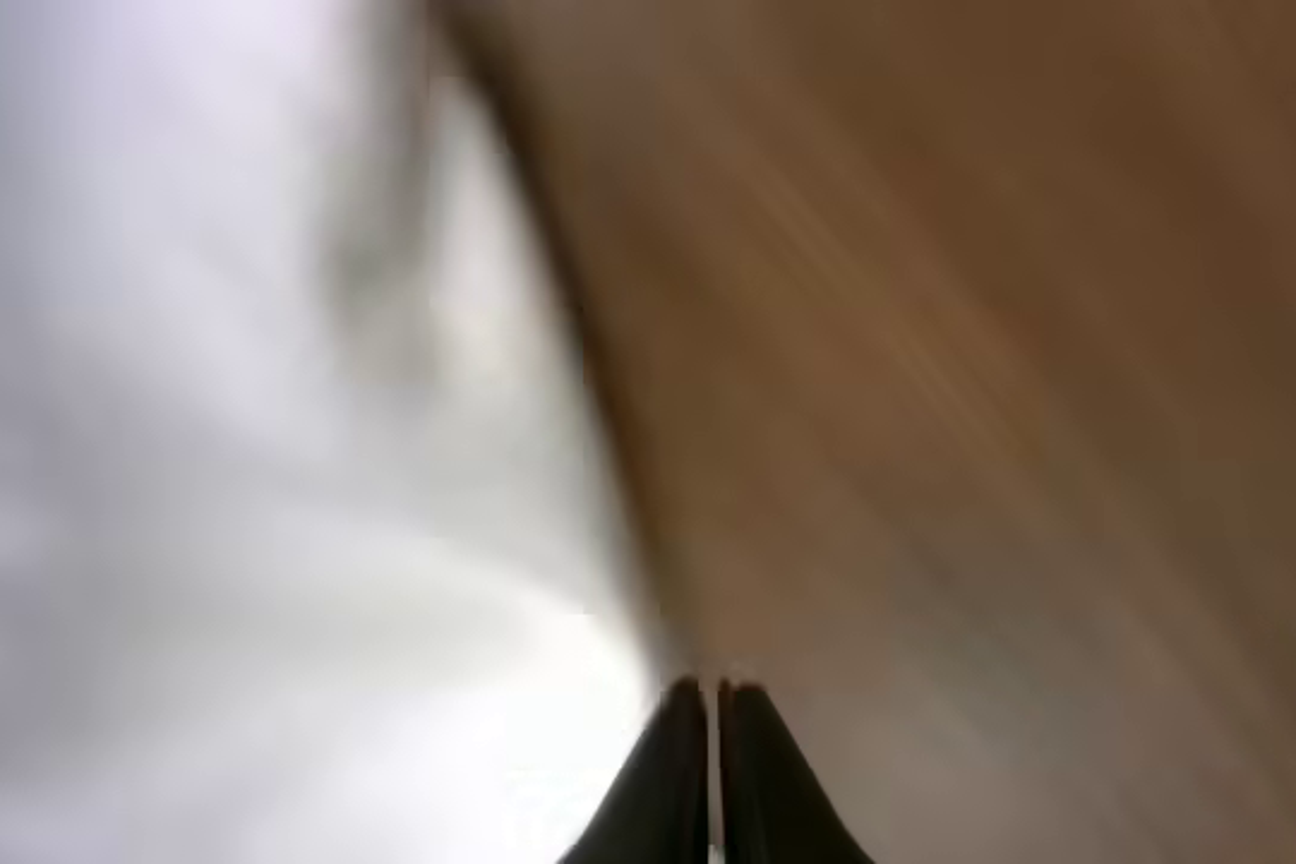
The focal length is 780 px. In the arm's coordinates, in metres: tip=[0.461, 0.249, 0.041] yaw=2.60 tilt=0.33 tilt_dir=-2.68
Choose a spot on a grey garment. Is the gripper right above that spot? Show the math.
Grey garment: pixel (313, 658)
Spot straight below the gripper: (682, 578)
Offset right in the image: about -0.065 m
Offset up in the image: about -0.011 m
Image right, in the arm's axes = (cos(yaw), sin(yaw)) = (cos(2.60), sin(2.60)) = (-0.857, 0.516)
Image up, in the arm's axes = (-sin(yaw), cos(yaw)) = (-0.516, -0.857)
Move = offset right * image right + offset up * image up = -0.065 * (-0.857, 0.516) + (-0.011) * (-0.516, -0.857) = (0.061, -0.024) m
Target = tip + move = (0.461, 0.249) + (0.061, -0.024) = (0.522, 0.225) m
Distance to move = sqrt(0.061^2 + (-0.024)^2) = 0.066 m
Lined up (within 0.02 m)? 0.066 >= 0.02, so no
